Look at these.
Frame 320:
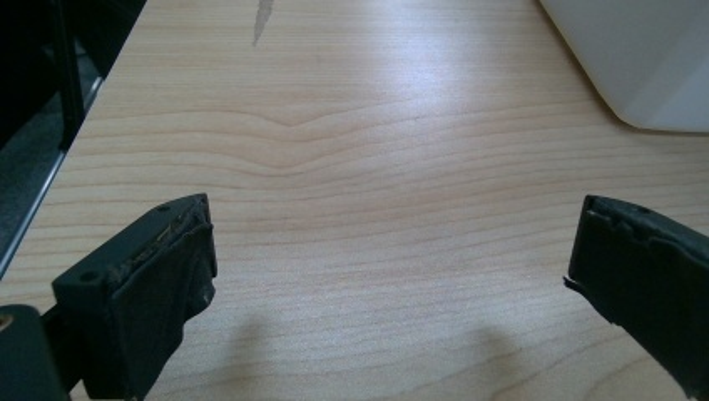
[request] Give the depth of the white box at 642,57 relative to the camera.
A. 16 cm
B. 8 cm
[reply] A
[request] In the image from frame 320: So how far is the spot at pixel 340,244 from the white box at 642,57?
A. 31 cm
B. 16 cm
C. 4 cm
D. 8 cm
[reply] B
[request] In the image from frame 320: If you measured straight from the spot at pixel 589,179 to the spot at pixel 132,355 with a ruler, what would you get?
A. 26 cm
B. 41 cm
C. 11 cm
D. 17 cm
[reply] D
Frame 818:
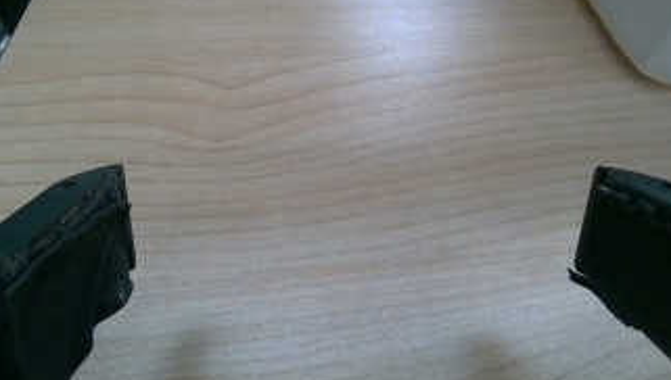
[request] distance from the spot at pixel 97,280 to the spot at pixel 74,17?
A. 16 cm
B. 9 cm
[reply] A
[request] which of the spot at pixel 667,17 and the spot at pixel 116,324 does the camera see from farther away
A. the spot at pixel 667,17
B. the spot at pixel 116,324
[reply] A
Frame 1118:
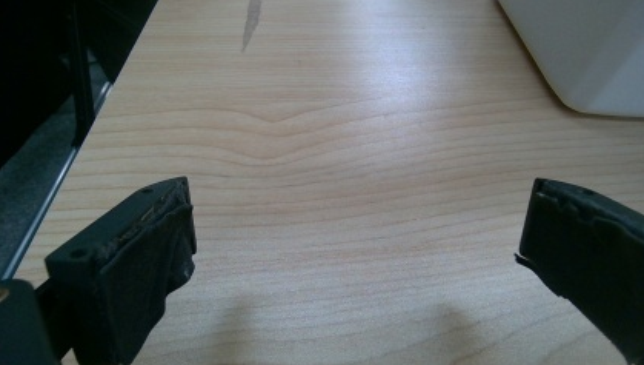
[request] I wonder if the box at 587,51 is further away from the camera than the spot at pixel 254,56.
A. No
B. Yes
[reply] A
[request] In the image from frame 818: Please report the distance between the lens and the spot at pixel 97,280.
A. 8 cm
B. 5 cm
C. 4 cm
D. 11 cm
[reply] A
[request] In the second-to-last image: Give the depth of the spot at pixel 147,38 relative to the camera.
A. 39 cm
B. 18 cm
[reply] B
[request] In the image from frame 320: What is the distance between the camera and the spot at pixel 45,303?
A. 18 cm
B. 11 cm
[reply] B
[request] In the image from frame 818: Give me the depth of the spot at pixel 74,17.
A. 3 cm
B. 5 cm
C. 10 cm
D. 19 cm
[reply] D
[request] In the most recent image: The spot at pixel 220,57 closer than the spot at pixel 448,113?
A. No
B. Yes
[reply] A
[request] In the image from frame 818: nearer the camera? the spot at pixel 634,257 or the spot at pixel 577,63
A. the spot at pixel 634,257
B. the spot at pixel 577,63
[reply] A
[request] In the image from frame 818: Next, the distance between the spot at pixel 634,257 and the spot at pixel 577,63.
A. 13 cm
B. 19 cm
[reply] A
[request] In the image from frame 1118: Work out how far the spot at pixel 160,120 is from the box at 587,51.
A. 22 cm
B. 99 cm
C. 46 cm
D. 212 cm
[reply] A
